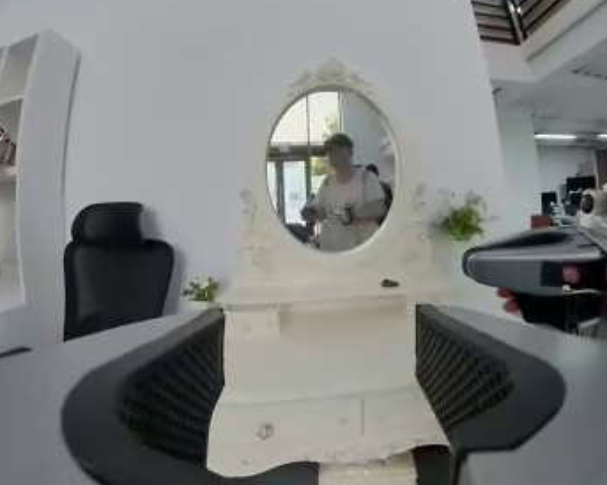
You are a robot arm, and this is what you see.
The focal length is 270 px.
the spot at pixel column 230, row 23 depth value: 32.8 in
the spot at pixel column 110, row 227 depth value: 34.9 in
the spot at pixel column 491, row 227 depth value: 34.6 in
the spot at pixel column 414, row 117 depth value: 32.7 in
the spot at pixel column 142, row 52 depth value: 35.3 in
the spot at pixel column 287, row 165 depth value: 35.2 in
